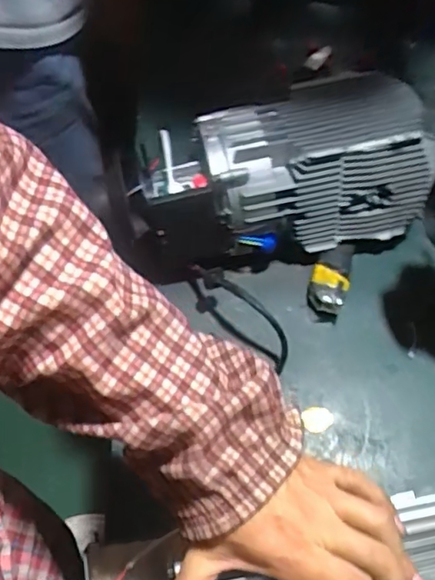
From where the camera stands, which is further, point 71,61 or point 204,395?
point 71,61

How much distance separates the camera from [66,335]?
284mm

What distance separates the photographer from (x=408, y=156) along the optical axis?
55.7 centimetres

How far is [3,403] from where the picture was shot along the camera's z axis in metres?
1.26

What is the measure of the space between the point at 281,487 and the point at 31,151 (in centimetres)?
22.1

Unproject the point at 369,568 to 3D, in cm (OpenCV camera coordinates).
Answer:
(8.1, 14.9, 29.8)

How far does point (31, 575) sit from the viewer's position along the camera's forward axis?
16.32 inches

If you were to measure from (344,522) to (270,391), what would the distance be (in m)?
0.09

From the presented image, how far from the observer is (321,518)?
32.3cm

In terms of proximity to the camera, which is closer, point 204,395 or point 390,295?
point 204,395

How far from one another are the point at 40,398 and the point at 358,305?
14.75 inches

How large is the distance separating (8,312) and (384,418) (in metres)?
0.40

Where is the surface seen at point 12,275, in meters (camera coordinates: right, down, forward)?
(-0.092, -0.006, 0.264)

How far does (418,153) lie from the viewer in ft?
1.83

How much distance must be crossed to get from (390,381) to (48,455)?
939mm

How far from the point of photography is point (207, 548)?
319mm

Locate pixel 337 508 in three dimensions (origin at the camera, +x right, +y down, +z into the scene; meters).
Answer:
(0.069, 0.126, 0.324)

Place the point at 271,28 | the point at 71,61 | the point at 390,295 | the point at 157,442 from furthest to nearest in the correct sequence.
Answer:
the point at 271,28, the point at 71,61, the point at 390,295, the point at 157,442

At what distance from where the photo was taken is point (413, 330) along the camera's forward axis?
0.60 metres

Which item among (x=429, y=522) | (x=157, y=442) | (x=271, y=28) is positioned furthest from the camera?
(x=271, y=28)

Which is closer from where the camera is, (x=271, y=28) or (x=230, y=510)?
(x=230, y=510)

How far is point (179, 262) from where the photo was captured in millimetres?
606

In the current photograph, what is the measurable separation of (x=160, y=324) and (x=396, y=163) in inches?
13.61
